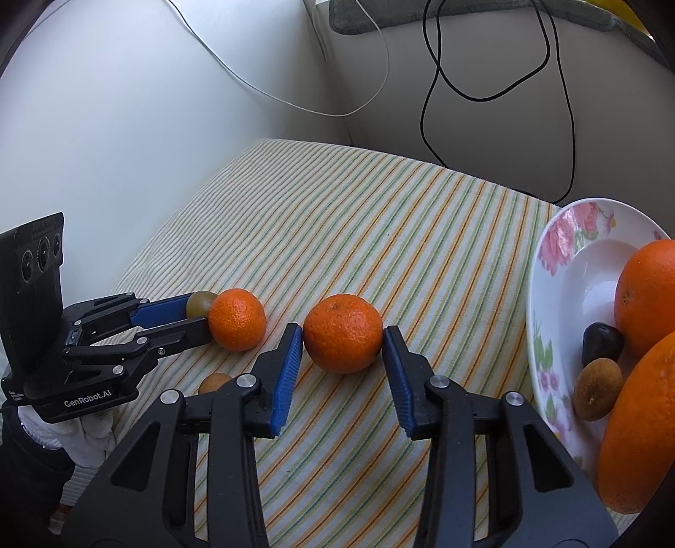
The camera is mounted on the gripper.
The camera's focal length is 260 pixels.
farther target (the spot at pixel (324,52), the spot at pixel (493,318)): the spot at pixel (324,52)
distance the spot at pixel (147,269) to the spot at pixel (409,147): 44.8 centimeters
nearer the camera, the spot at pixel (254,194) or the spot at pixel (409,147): the spot at pixel (254,194)
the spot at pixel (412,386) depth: 7.6 centimeters
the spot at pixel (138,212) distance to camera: 25.7 centimeters
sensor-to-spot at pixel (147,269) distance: 23.6 centimeters
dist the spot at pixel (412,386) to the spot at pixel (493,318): 7.3 centimeters
